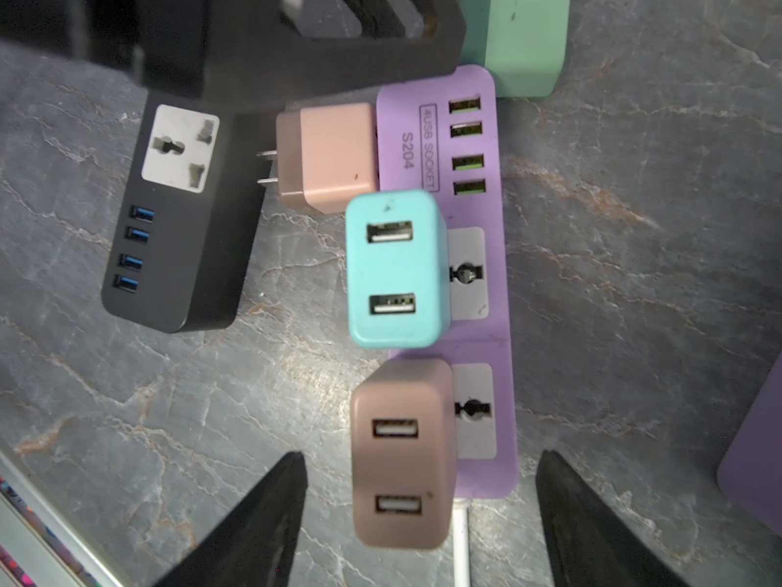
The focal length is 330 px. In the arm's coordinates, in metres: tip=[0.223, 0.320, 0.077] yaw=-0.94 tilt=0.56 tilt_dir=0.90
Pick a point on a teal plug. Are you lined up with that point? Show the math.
Teal plug: pixel (393, 270)
Where the gripper would land: (415, 471)
Offset right in the picture ≈ -0.005 m
Offset up in the picture ≈ 0.053 m
Picture right, in the arm's axes = (cos(yaw), sin(yaw)) = (cos(-0.94), sin(-0.94)) = (0.590, -0.808)
Picture up, in the arm's axes = (-sin(yaw), cos(yaw)) = (0.808, 0.590)
Move = offset right × picture right + offset up × picture up = -0.005 × (0.590, -0.808) + 0.053 × (0.808, 0.590) = (0.040, 0.035) m
Goal = tip + move = (0.223, 0.320) + (0.040, 0.035) = (0.263, 0.355) m
Distance to move = √(0.040² + 0.035²) = 0.053 m
Lined up (within 0.02 m)? 0.053 ≥ 0.02, so no
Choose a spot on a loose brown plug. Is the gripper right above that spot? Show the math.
Loose brown plug: pixel (331, 157)
Where the gripper would land: (415, 471)
Offset right in the picture ≈ -0.043 m
Offset up in the picture ≈ 0.104 m
Picture right, in the arm's axes = (cos(yaw), sin(yaw)) = (cos(-0.94), sin(-0.94)) = (0.590, -0.808)
Picture up, in the arm's axes = (-sin(yaw), cos(yaw)) = (0.808, 0.590)
Move = offset right × picture right + offset up × picture up = -0.043 × (0.590, -0.808) + 0.104 × (0.808, 0.590) = (0.059, 0.096) m
Goal = tip + move = (0.223, 0.320) + (0.059, 0.096) = (0.282, 0.416) m
Distance to move = √(0.059² + 0.096²) = 0.113 m
Lined up (within 0.02 m)? 0.113 ≥ 0.02, so no
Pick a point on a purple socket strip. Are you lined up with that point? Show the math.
Purple socket strip: pixel (405, 152)
Where the gripper would land: (415, 471)
Offset right in the picture ≈ -0.010 m
Offset up in the picture ≈ 0.104 m
Picture right, in the arm's axes = (cos(yaw), sin(yaw)) = (cos(-0.94), sin(-0.94)) = (0.590, -0.808)
Picture up, in the arm's axes = (-sin(yaw), cos(yaw)) = (0.808, 0.590)
Move = offset right × picture right + offset up × picture up = -0.010 × (0.590, -0.808) + 0.104 × (0.808, 0.590) = (0.078, 0.069) m
Goal = tip + move = (0.223, 0.320) + (0.078, 0.069) = (0.301, 0.389) m
Distance to move = √(0.078² + 0.069²) = 0.104 m
Lined up (within 0.02 m)? 0.104 ≥ 0.02, so no
